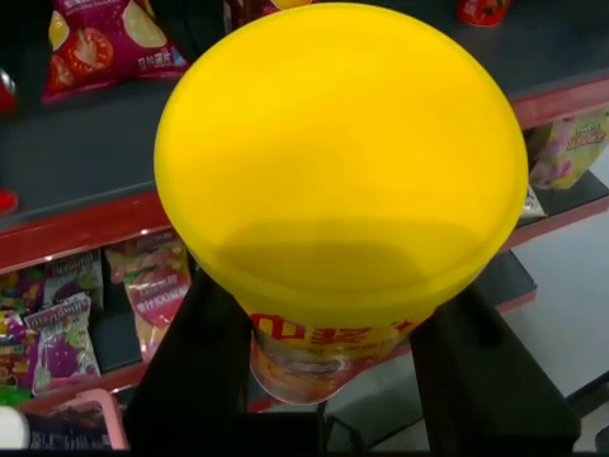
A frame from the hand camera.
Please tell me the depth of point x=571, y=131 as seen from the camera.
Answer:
The depth of point x=571, y=131 is 88cm.
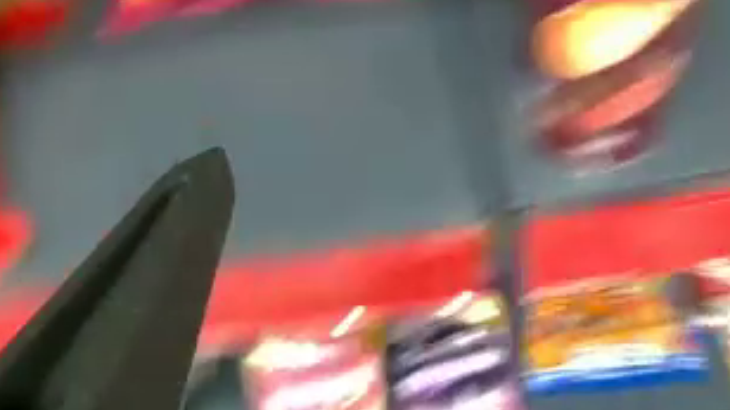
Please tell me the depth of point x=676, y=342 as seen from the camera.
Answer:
The depth of point x=676, y=342 is 68cm.
